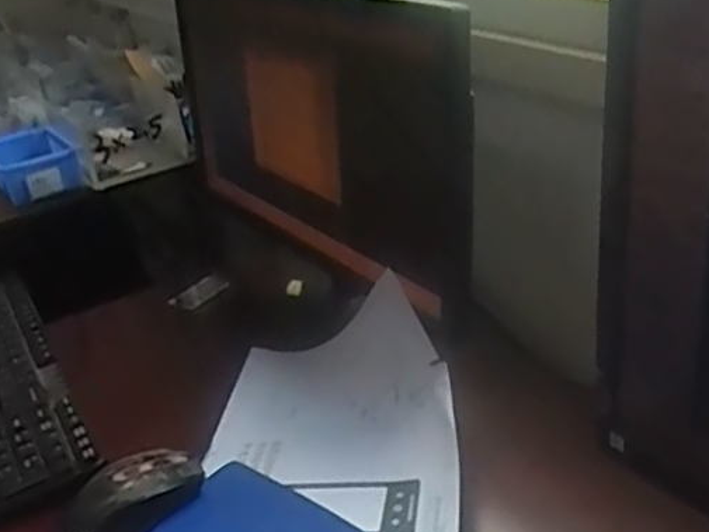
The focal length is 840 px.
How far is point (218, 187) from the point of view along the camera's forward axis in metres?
0.97

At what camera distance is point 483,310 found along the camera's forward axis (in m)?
0.70

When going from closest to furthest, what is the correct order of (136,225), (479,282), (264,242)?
(479,282), (264,242), (136,225)

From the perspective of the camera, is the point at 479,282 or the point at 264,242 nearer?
the point at 479,282

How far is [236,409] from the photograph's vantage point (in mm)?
731

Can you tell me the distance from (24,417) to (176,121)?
1.538ft

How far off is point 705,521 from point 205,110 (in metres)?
0.63

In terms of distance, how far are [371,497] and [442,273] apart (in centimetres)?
18.3

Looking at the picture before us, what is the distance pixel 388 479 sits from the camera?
0.62 m

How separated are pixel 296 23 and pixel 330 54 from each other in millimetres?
51

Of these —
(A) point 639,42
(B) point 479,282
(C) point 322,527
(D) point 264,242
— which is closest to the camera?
(A) point 639,42

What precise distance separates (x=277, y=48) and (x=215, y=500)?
391mm

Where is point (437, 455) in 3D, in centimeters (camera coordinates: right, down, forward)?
(6.1, 14.0, 62.5)

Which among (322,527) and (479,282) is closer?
(322,527)

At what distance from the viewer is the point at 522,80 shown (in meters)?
0.62

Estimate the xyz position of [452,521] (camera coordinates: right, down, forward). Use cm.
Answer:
(6.7, 17.4, 57.6)

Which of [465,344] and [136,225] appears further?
[136,225]

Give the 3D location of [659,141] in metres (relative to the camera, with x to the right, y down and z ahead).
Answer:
(0.159, -0.065, 0.434)

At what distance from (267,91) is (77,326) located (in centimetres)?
36.9

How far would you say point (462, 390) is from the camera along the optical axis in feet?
2.30

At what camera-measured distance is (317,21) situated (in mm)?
699

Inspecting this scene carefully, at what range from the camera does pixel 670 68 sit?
40.9cm

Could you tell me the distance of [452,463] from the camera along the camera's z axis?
620 millimetres
